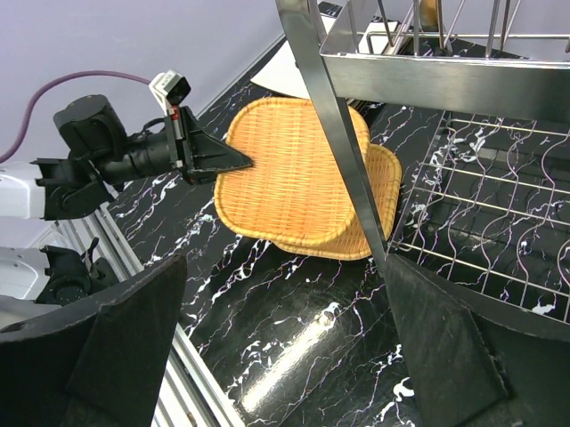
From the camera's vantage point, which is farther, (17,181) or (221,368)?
(221,368)

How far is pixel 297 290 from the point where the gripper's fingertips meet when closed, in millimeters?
382

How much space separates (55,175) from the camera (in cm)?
44.0

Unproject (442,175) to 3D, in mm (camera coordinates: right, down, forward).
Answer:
(230, -62, 521)

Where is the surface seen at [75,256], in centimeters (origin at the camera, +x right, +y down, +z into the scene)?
(-34.8, 6.4, 56.5)

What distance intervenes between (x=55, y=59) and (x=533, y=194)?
82.5cm

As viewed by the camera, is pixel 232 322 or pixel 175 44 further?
pixel 175 44

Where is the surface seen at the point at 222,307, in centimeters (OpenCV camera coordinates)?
(-10.5, 14.3, 55.2)

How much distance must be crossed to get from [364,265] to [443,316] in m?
0.415

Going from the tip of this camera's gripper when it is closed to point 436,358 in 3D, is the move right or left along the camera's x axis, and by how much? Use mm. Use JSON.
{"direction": "right", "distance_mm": 44}

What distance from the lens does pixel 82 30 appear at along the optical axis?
642mm

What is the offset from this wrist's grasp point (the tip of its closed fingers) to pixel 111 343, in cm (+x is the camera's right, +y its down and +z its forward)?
(-4.2, 1.2, -6.3)

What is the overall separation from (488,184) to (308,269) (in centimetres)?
28.4

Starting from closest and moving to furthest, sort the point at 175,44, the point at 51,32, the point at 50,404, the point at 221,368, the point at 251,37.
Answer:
the point at 50,404 → the point at 221,368 → the point at 51,32 → the point at 175,44 → the point at 251,37

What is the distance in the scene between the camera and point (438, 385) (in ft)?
0.317

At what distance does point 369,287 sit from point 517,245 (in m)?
0.194

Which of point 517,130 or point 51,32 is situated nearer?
point 517,130

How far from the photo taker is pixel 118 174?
1.548 ft

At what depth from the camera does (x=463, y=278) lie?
444mm

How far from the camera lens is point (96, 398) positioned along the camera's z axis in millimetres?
80

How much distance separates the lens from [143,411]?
10.5cm

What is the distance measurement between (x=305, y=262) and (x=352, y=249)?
3.19 inches

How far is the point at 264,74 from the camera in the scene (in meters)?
0.680

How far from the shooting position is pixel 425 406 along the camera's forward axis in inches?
4.19

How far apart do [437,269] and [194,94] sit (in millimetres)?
687

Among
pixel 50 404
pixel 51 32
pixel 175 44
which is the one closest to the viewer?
pixel 50 404

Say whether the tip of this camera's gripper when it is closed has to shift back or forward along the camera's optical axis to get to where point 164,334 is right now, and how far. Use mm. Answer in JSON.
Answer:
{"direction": "back", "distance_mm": 26}
